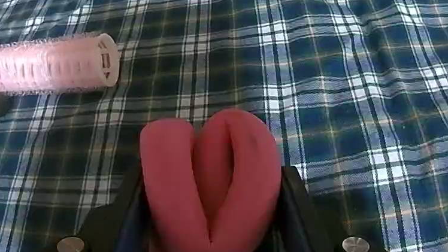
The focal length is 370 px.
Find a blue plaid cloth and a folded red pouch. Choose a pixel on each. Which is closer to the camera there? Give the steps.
Blue plaid cloth: at (418, 93), depth ~ 14.1 cm
Folded red pouch: at (212, 183), depth ~ 10.4 cm
Compare the depths: 10.4 < 14.1
Answer: folded red pouch
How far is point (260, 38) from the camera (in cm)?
17.8
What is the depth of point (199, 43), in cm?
18.3
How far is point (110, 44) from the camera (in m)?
0.17
